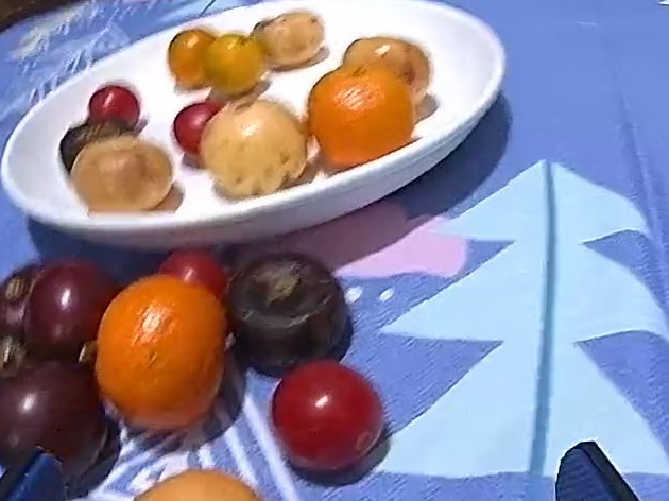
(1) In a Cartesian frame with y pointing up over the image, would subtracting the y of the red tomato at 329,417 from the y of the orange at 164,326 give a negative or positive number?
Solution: Positive.
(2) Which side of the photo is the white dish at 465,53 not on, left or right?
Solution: Left.
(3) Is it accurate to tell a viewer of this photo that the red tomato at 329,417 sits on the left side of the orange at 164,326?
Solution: No.
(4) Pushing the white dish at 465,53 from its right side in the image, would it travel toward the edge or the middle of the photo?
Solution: The middle.
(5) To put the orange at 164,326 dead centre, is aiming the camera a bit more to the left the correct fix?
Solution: Yes.
